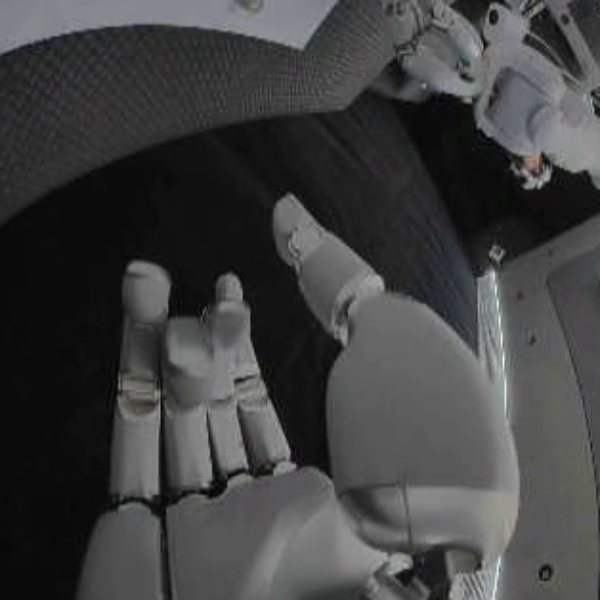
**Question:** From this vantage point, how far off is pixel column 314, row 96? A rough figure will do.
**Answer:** about 20 inches

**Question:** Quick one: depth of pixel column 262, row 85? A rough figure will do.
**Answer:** about 14 inches

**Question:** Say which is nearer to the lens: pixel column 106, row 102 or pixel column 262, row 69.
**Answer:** pixel column 106, row 102

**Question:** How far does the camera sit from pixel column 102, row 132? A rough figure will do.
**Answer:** about 7 inches

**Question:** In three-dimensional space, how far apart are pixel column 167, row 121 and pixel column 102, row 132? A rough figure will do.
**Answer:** about 3 inches

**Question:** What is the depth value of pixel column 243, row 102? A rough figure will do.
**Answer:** about 14 inches

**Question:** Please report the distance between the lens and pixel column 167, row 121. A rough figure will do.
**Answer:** about 10 inches

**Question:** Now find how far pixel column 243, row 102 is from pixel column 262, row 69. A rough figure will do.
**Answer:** about 2 inches

